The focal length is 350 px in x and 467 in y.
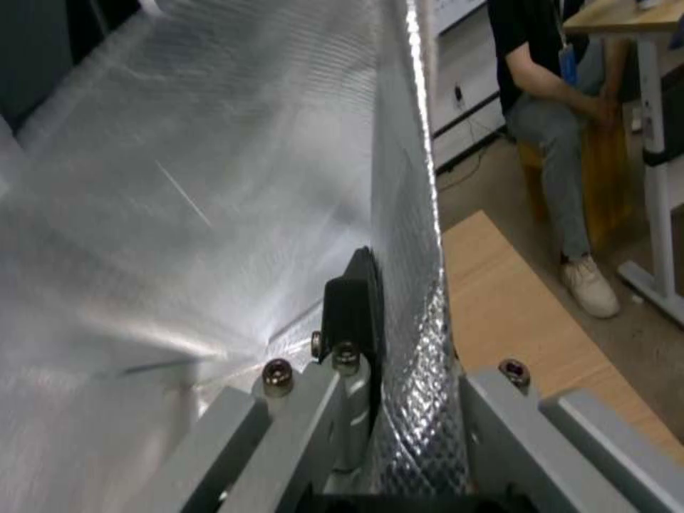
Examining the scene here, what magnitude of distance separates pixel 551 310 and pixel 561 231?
107.6 centimetres

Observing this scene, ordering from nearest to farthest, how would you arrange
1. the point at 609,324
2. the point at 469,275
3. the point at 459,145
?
the point at 469,275 < the point at 609,324 < the point at 459,145

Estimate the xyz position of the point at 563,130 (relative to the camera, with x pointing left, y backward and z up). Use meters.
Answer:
(-0.780, -1.226, 0.345)

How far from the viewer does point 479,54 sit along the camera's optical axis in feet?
8.245

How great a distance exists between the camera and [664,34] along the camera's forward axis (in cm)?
77.5

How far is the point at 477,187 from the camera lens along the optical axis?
7.788 ft

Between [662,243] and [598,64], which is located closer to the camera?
[662,243]

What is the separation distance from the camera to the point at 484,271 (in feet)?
1.755

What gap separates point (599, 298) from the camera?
1258 mm

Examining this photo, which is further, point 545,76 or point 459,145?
point 459,145

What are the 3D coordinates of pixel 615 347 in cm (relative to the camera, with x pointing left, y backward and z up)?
(-91.8, -116.6, -22.8)

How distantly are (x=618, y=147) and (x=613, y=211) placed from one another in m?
0.216

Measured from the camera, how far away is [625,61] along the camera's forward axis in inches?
48.43

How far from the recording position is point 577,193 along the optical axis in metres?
1.270

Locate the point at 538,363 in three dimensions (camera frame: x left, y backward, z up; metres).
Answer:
(-0.214, -0.383, -0.088)

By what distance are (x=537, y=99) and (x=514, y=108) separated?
0.350 ft

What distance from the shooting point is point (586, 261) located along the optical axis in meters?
1.327

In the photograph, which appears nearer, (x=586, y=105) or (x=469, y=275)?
(x=469, y=275)

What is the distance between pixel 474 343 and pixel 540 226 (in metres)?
1.590

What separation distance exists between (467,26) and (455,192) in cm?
89.3

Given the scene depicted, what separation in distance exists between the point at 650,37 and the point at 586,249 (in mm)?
666

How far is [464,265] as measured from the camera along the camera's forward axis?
0.569m

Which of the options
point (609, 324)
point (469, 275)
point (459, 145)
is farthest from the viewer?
point (459, 145)
